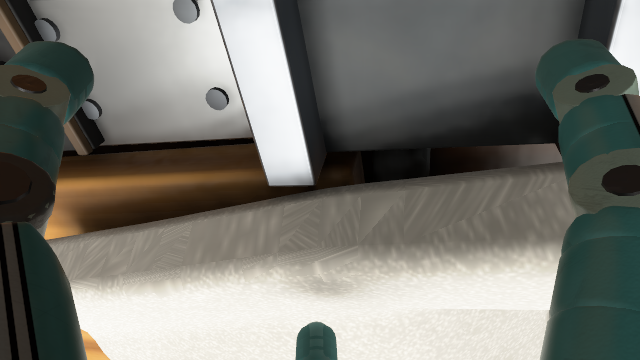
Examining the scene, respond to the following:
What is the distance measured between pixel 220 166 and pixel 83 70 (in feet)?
0.540

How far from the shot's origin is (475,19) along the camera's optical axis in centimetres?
17.2

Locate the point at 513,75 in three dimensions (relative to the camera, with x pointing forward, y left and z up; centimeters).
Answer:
(18.3, -9.0, 4.9)

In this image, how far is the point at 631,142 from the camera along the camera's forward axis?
7.3 cm

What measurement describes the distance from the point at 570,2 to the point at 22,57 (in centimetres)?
19.2

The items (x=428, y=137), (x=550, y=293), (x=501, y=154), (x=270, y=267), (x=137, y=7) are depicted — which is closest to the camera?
(x=550, y=293)

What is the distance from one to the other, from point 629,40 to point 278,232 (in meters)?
0.160

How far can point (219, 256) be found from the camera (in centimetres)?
20.1

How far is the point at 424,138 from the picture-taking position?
0.693 ft

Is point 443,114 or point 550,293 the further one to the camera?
point 443,114

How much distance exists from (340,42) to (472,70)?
6.4cm

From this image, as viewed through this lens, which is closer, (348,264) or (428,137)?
(348,264)

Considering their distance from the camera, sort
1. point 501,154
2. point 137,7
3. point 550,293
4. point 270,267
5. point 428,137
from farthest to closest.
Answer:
point 501,154
point 137,7
point 428,137
point 270,267
point 550,293

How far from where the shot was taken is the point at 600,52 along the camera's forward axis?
0.098 metres

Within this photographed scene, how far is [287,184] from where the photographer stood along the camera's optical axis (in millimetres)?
211

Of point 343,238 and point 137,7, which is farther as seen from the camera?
point 137,7

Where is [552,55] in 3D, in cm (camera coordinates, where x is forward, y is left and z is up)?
(10.6, -6.3, 3.4)

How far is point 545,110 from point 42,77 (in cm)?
19.9

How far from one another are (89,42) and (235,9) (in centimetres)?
17.1

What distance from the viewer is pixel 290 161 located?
0.659 feet

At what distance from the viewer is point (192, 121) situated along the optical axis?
29.6cm

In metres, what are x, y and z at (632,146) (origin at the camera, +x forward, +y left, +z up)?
(0.072, -0.057, 0.006)

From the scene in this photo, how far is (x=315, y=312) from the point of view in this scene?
0.227m
